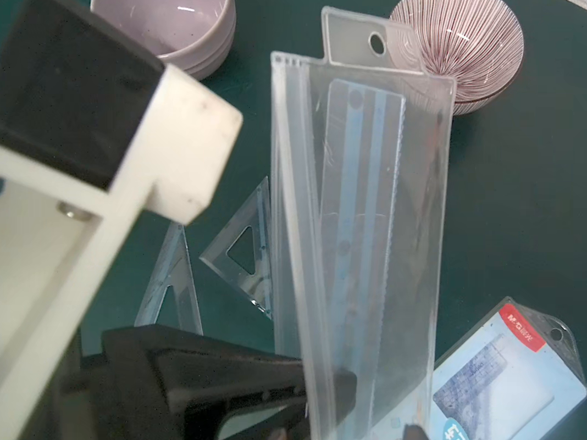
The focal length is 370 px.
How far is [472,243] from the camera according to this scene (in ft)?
0.971

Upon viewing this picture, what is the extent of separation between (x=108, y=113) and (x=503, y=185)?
1.041 feet

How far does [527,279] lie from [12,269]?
320 millimetres

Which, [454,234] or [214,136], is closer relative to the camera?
[214,136]

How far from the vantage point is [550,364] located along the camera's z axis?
0.253m

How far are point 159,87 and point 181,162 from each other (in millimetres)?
16

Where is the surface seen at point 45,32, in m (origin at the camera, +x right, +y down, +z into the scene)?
(-0.047, -0.033, 0.080)

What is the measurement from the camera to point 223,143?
0.314ft

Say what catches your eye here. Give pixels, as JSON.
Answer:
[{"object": "clear plastic case", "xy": [371, 204]}, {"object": "ruler", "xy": [364, 163]}]

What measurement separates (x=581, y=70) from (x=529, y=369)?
277 millimetres

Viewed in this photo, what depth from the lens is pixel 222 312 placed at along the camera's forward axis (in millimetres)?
306

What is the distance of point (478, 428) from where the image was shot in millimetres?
245

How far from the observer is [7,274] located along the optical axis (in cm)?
9.4

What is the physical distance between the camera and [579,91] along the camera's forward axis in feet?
1.079

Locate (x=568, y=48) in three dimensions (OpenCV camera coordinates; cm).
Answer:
(27.5, -16.0, 34.6)

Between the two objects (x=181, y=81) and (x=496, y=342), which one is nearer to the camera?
(x=181, y=81)

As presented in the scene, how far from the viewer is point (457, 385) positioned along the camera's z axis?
25.8cm

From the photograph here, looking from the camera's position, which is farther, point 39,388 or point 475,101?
point 475,101
